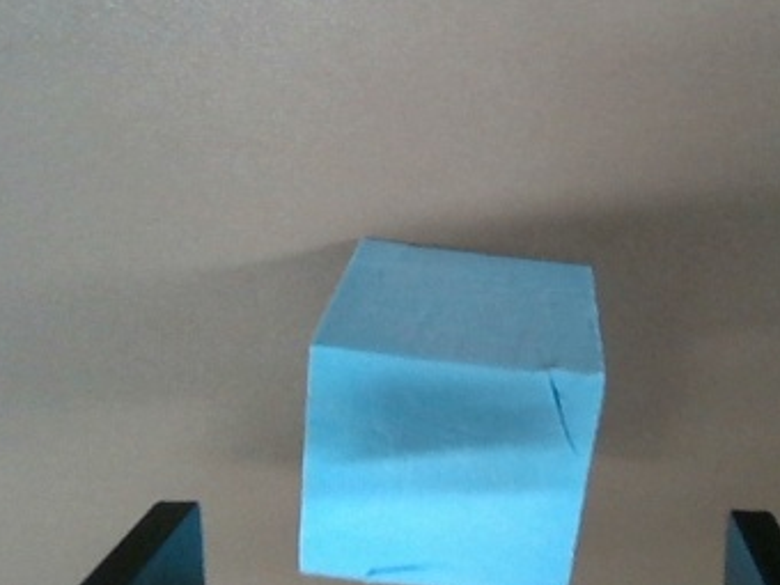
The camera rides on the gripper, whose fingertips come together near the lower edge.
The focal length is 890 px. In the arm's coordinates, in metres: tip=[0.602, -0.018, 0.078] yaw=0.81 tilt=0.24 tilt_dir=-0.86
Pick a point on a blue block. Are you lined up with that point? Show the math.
Blue block: at (455, 363)
Spot straight below the gripper: (475, 478)
Offset right in the picture ≈ -0.004 m
Offset up in the picture ≈ 0.027 m
Picture right, in the arm's axes = (cos(yaw), sin(yaw)) = (cos(0.81), sin(0.81)) = (0.689, 0.724)
Picture up, in the arm's axes = (-sin(yaw), cos(yaw)) = (-0.724, 0.689)
Move = offset right × picture right + offset up × picture up = -0.004 × (0.689, 0.724) + 0.027 × (-0.724, 0.689) = (-0.022, 0.016) m
Target = tip + move = (0.602, -0.018) + (-0.022, 0.016) = (0.580, -0.002) m
Length of the move = √((-0.022)² + 0.016²) = 0.027 m
Lined up (within 0.02 m)? 0.027 ≥ 0.02, so no
